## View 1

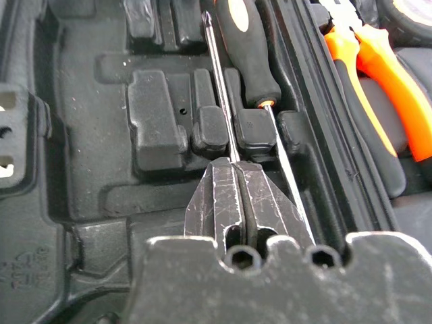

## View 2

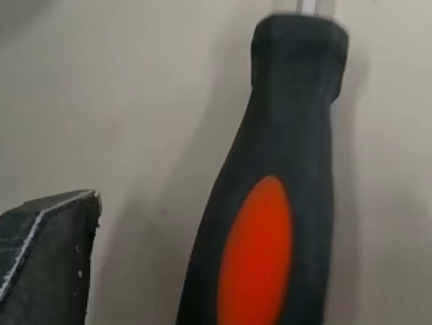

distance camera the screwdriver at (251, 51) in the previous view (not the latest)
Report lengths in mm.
142
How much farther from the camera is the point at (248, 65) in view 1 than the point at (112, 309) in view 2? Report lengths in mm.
31
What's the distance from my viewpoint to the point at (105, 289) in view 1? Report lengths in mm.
96
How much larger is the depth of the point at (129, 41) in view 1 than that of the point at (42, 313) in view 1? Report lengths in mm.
57
